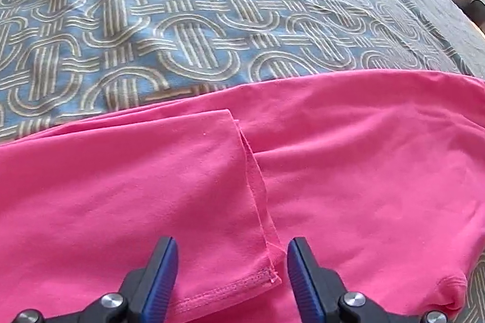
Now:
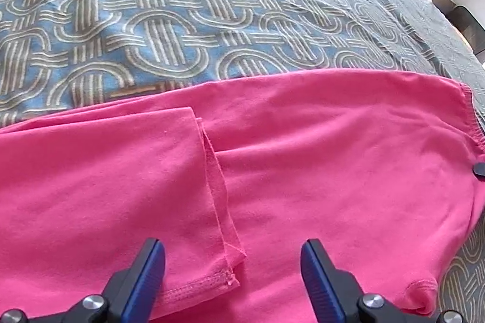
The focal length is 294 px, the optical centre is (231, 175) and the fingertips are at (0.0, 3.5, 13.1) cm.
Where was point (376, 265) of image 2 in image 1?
[409, 261]
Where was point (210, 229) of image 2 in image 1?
[252, 228]
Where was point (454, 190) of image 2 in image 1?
[480, 187]
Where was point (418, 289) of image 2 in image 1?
[449, 285]
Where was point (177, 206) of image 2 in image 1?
[220, 207]
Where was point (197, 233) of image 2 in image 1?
[240, 233]
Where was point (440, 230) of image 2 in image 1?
[468, 227]
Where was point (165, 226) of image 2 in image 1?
[208, 226]
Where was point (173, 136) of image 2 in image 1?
[213, 138]
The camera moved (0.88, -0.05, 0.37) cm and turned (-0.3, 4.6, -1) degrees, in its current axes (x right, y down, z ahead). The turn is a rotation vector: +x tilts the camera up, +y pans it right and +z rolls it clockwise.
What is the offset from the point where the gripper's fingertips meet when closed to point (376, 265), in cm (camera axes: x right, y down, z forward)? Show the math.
Same point in image 1: (409, 261)
Lens distortion: too large to triangulate
Estimated depth ≈ 16.4 cm
Right of the camera ≈ 9.2 cm
Down from the camera ≈ 5.7 cm
Offset = (right, down, depth) - fingertips = (9.2, 5.7, 16.4) - (0.0, 3.5, 13.1) = (9.2, 2.2, 3.3) cm
Between the fingers? no
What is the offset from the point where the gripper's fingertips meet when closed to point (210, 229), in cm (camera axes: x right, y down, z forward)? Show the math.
Same point in image 1: (252, 228)
Lens distortion: too large to triangulate
Estimated depth ≈ 14.1 cm
Right of the camera = (x - centre x) · depth / focal length = (210 - 231) · 14.1 / 294 = -1.0 cm
Down from the camera = (y - centre y) · depth / focal length = (229 - 175) · 14.1 / 294 = 2.6 cm
Offset = (right, down, depth) - fingertips = (-1.0, 2.6, 14.1) - (0.0, 3.5, 13.1) = (-1.0, -0.9, 1.0) cm
Between the fingers? maybe
